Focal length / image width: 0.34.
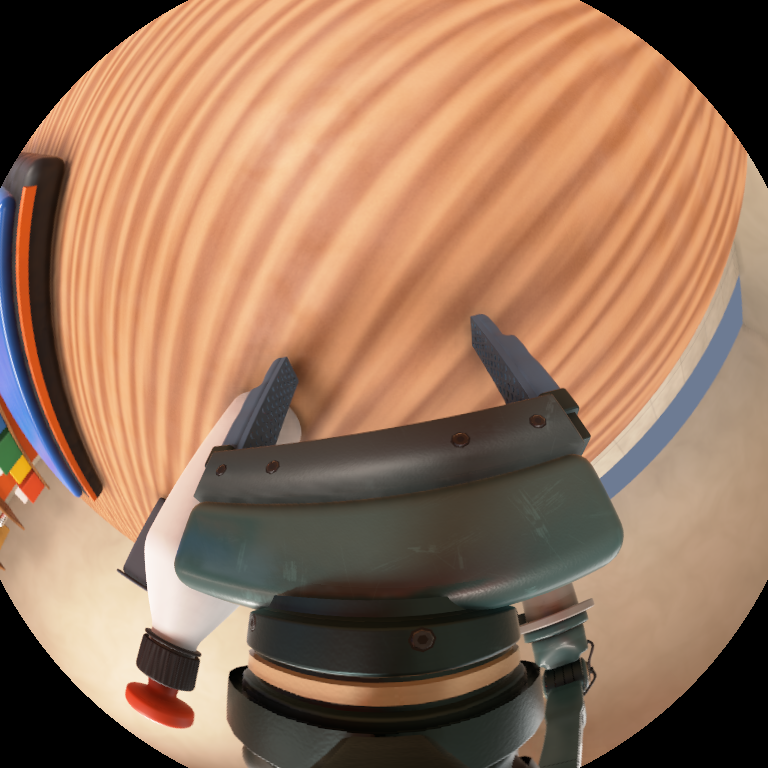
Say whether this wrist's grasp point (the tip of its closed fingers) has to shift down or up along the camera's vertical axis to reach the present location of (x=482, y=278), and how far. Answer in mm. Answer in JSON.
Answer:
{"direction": "up", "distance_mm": 43}

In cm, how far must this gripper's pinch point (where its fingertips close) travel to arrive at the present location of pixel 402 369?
2.8

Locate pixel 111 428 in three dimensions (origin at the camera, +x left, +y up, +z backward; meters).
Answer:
(0.396, -0.065, -0.223)

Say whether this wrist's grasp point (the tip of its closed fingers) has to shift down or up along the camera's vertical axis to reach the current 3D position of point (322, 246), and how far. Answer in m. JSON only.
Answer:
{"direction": "up", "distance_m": 0.058}

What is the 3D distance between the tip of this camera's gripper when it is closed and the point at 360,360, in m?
0.022

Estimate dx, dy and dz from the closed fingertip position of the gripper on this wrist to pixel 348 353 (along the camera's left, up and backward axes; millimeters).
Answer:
(20, -1, -15)

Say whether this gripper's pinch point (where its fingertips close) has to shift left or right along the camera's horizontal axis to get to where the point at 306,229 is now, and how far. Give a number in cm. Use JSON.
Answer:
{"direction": "left", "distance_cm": 4.1}

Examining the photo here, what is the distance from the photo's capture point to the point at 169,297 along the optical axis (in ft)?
0.463

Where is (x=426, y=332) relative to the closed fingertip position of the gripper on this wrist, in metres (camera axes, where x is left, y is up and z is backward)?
(-0.030, 0.012, -0.007)

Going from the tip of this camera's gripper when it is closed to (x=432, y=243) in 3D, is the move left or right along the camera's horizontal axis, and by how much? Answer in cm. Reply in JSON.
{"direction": "right", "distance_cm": 3.1}

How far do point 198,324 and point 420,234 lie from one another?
0.164 m

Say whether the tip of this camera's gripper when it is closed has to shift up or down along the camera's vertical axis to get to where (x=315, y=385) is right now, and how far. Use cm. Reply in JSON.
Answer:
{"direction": "down", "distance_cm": 2.2}

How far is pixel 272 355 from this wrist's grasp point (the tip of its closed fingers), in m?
0.075

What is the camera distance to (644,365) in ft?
0.534

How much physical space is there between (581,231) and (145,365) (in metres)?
0.369

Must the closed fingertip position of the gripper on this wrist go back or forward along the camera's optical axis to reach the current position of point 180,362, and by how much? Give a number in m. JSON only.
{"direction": "forward", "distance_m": 0.019}

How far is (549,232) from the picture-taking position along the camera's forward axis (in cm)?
11.9

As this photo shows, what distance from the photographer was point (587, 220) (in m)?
0.110

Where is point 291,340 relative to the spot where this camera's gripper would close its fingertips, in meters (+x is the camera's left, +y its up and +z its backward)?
(0.057, 0.008, -0.010)

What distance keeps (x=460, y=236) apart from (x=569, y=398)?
10.6 cm
